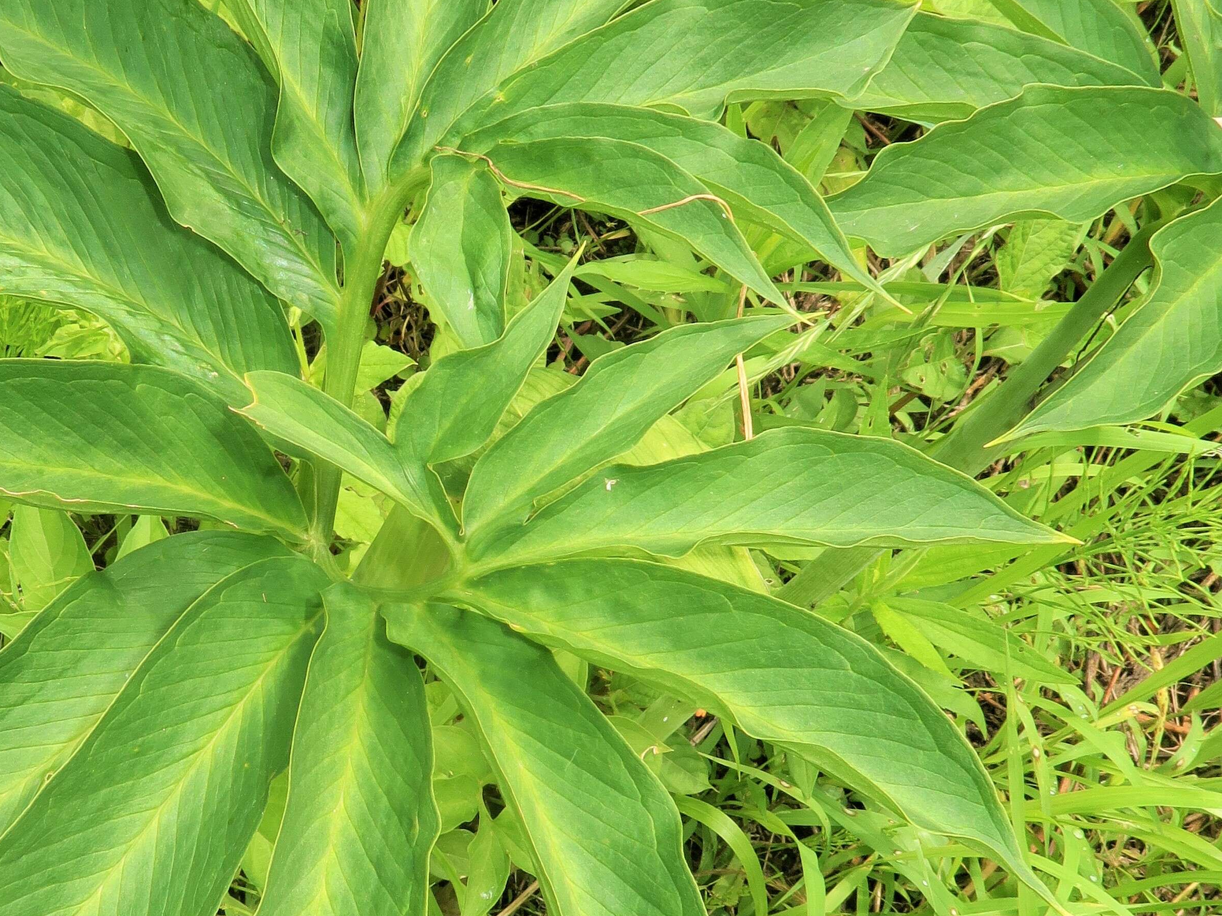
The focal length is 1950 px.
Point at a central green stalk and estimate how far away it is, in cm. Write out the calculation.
Position in the image: (356, 327)
Edges: (316, 542), (387, 183)
Apparent size = sqrt((387 - 316)^2 + (542 - 183)^2) = 366 px
Real size: about 8.1 cm
Depth = focal length * real size / apparent size = 1950 * 8.1 / 366 = 43.2 cm
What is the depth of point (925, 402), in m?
0.637
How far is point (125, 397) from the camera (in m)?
0.396
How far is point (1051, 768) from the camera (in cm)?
59.0
